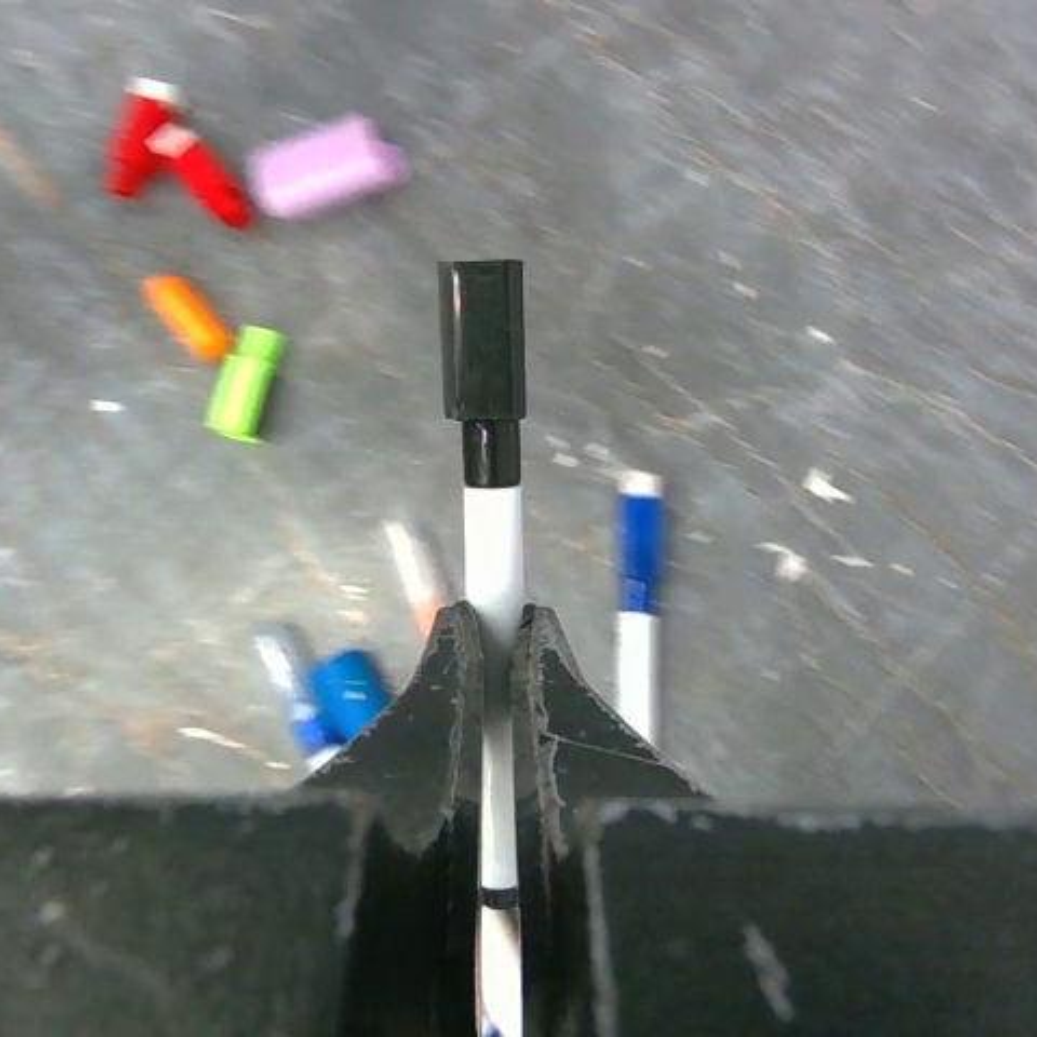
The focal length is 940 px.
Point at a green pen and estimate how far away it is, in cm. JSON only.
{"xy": [247, 368], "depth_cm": 28.8}
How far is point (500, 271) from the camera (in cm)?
13.4
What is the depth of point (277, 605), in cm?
28.4
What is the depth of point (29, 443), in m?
0.31
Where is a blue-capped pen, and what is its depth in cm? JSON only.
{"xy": [642, 487], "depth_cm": 26.6}
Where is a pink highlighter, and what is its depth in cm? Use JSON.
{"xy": [318, 171], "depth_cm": 29.0}
